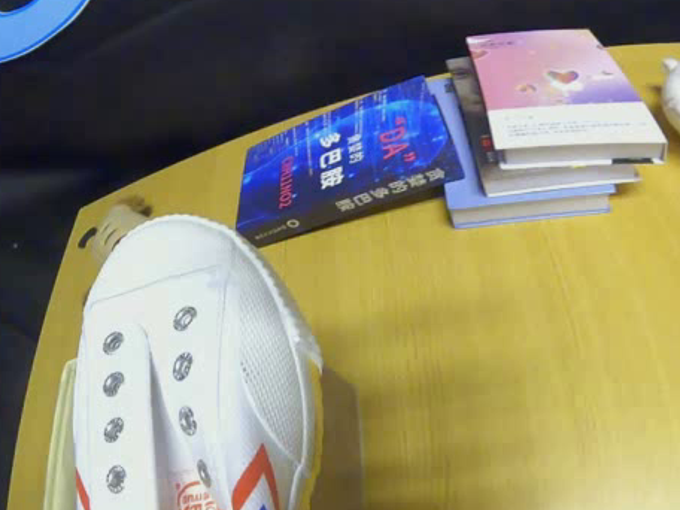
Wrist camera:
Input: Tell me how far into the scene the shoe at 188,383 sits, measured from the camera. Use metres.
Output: 0.142
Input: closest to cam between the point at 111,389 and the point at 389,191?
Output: point at 111,389
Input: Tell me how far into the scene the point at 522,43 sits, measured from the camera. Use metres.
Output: 0.520
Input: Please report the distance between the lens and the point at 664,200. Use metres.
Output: 0.425
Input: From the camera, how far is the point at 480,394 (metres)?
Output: 0.383
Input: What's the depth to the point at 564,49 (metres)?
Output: 0.485
